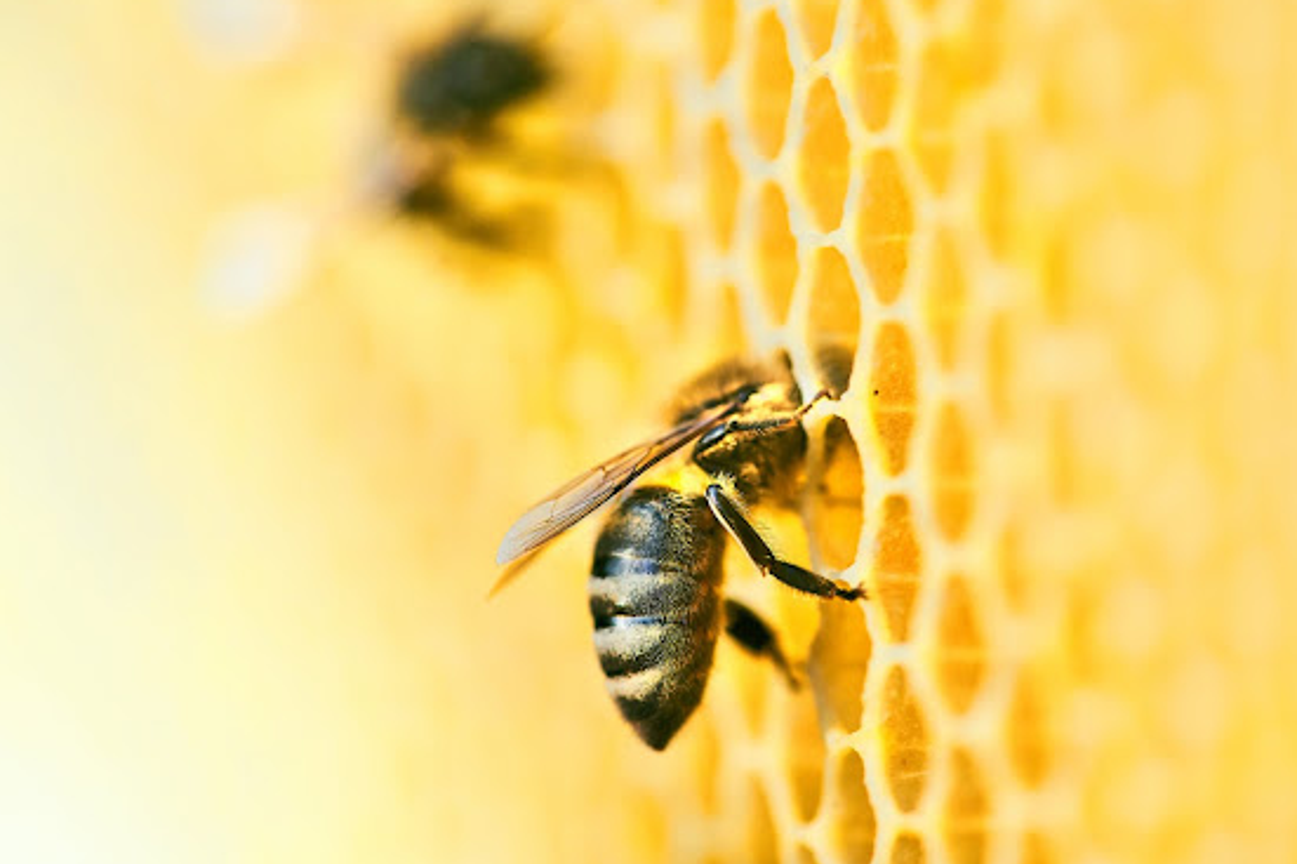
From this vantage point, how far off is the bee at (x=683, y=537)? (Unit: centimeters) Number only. 7.7
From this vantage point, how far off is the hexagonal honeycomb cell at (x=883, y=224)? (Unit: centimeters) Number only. 7.2
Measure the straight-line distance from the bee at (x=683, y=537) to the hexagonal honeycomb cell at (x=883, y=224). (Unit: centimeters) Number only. 1.3
